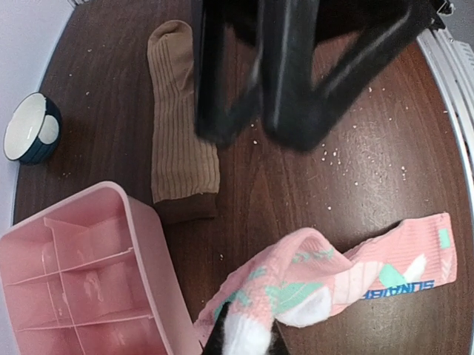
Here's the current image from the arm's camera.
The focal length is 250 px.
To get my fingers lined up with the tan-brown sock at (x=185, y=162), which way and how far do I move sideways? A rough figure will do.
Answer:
Left by 69 mm
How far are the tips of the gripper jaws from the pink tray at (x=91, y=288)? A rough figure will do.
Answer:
Approximately 238 mm
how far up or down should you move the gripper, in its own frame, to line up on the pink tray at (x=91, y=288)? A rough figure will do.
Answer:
Down by 120 mm
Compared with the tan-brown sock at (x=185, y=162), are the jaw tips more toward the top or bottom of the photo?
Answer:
Bottom
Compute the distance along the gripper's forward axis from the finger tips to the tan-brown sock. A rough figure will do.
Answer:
Approximately 200 mm
